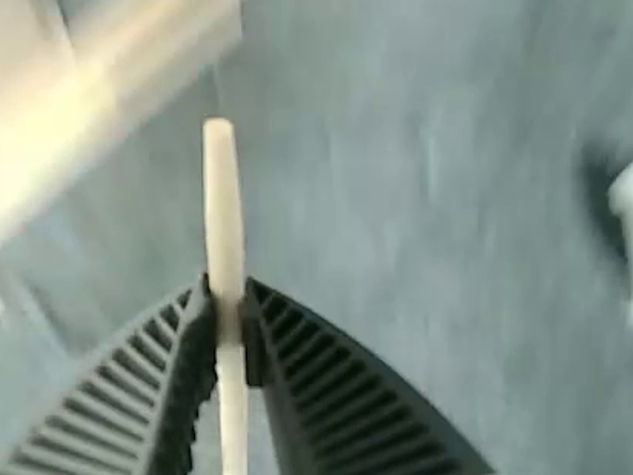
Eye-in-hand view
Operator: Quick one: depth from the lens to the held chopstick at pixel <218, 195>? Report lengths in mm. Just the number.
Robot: 123
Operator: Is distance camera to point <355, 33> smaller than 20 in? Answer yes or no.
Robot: yes
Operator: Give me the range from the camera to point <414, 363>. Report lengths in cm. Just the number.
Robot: 26.5
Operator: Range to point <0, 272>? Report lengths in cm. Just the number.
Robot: 24.4
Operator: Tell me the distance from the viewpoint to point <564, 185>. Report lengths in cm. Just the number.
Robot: 26.9
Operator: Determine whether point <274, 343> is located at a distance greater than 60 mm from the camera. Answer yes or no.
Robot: yes
